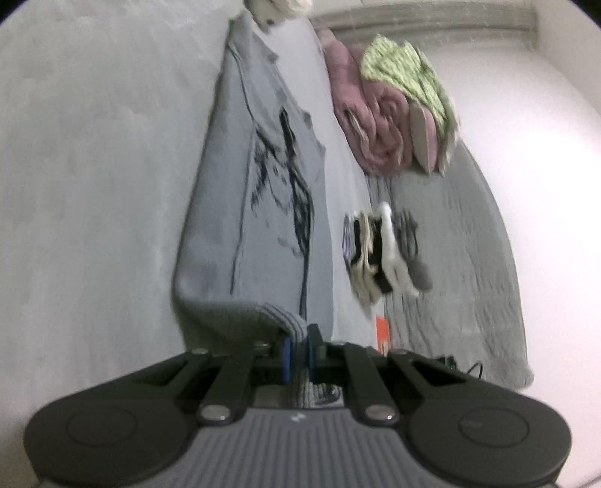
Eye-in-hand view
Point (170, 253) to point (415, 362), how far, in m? approximately 0.148 metres
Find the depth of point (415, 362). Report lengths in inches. approximately 3.4 inches
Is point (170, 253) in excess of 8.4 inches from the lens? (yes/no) no
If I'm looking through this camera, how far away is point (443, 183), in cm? approximately 124.6 centimetres
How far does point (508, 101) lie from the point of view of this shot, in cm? approximately 137.4 centimetres
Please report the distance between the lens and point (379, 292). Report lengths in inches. approximately 27.5 inches
